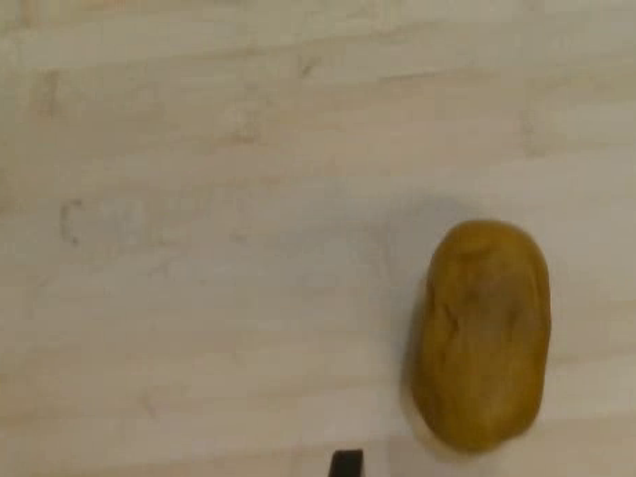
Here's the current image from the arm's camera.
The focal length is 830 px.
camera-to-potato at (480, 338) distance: 31.3 cm
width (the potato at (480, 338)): 5.1 cm
